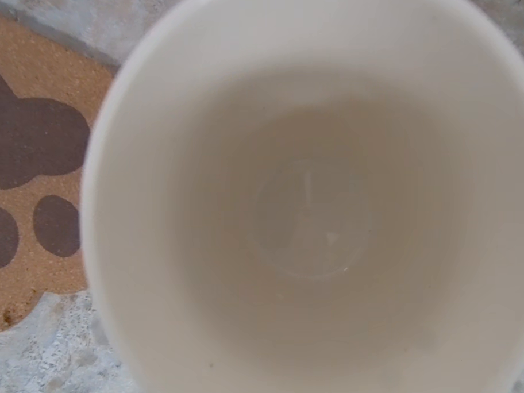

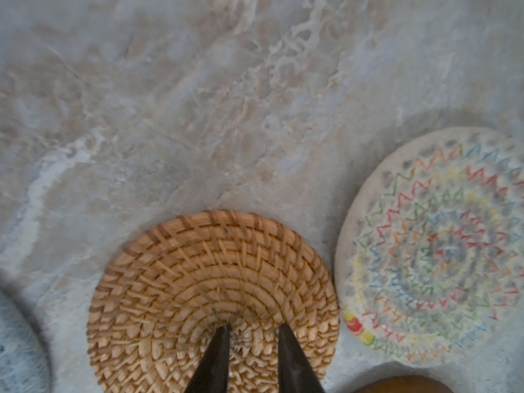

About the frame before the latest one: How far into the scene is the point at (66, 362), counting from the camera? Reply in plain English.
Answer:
Around 7.4 in.
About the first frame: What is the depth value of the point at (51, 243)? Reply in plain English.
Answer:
7.4 in or so.
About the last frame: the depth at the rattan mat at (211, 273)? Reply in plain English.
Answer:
Roughly 3.4 in.
